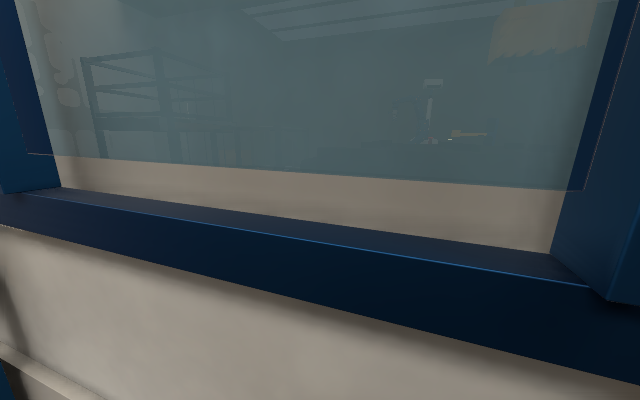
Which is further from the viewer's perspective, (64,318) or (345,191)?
(64,318)

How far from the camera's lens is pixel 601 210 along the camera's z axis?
18.7 centimetres

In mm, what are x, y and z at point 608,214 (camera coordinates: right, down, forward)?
(212, 11, 180)

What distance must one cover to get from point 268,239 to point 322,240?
0.066 m

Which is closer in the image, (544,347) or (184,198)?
(544,347)

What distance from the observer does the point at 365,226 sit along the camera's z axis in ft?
1.144

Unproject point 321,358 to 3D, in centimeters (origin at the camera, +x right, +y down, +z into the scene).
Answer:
(0.3, 28.0, 43.4)

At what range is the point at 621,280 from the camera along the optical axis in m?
0.169

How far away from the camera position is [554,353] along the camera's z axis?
0.212m

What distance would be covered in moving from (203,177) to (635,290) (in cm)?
50.4

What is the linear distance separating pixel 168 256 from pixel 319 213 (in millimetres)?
228

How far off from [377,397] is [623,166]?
1.458 feet

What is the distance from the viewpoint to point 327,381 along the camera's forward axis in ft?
1.448

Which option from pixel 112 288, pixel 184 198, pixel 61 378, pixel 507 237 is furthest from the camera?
pixel 61 378

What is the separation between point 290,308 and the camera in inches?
16.96

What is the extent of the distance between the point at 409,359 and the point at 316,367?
169 millimetres

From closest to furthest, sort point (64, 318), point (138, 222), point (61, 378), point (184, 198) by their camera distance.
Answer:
1. point (138, 222)
2. point (184, 198)
3. point (64, 318)
4. point (61, 378)

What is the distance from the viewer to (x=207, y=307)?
50.5cm

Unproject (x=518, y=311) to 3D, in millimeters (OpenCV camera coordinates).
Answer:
(173, 97, 214)

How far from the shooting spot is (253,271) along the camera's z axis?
12.08 inches

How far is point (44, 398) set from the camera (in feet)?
2.769

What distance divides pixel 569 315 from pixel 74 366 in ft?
4.088

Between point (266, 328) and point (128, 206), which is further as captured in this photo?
point (266, 328)
